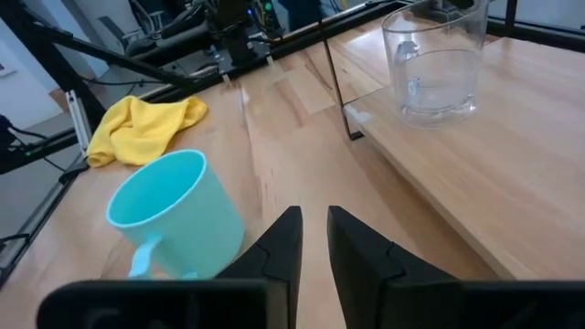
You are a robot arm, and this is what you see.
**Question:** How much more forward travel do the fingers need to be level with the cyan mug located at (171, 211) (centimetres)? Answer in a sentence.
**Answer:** Projected onto the approach axis, the distance from the fingertips to the cyan mug located at (171, 211) comes to 8.7 centimetres.

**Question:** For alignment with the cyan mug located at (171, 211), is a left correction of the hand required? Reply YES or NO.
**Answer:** YES

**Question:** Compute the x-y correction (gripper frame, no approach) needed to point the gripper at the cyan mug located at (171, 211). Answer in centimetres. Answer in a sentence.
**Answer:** The in-plane displacement from the gripper axis to the cyan mug located at (171, 211) amounts to 9.4 centimetres left and 4.7 centimetres down.

